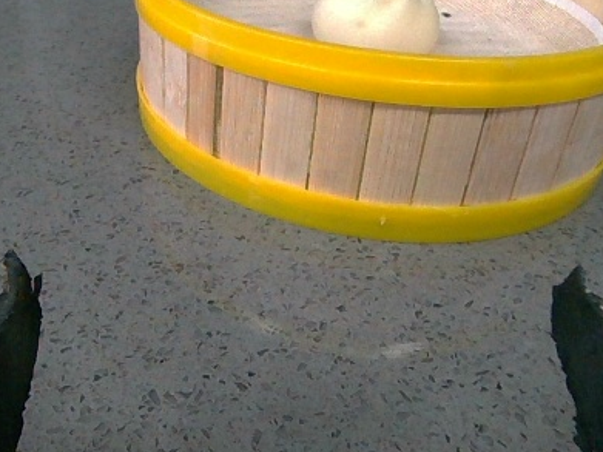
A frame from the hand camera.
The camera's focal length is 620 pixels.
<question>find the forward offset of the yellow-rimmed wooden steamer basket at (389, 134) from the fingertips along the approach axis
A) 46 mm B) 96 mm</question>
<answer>B</answer>
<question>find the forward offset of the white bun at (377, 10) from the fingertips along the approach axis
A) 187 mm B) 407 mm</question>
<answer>A</answer>
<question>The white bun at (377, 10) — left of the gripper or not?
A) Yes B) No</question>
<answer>B</answer>
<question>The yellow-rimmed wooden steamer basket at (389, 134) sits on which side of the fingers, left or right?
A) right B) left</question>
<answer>A</answer>
